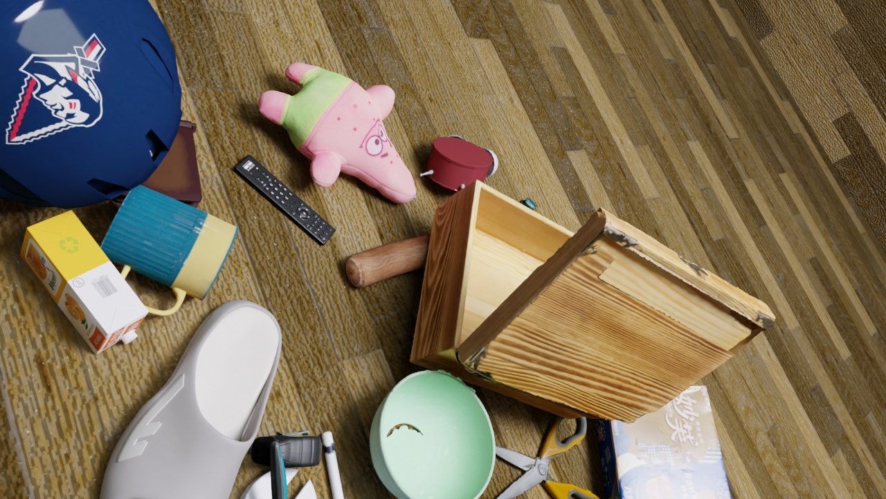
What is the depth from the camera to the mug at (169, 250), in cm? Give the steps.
Edge pixels: (108, 228), (216, 280)
Physical size parallel to the image plane ≈ 11.8 cm
Size in the image = √((216 − 108)² + (280 − 228)²) = 120 px
Focal length ≈ 640 px
Distance from the camera = focal length × physical size ÷ size in the image = 640 × 11.8 ÷ 120 = 62.9 cm
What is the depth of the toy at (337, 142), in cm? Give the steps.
Edge pixels: (261, 94), (415, 197)
Physical size parallel to the image plane ≈ 24.2 cm
Size in the image = √((415 − 261)² + (197 − 94)²) = 185 px
Distance from the camera = focal length × physical size ÷ size in the image = 640 × 24.2 ÷ 185 = 83.7 cm
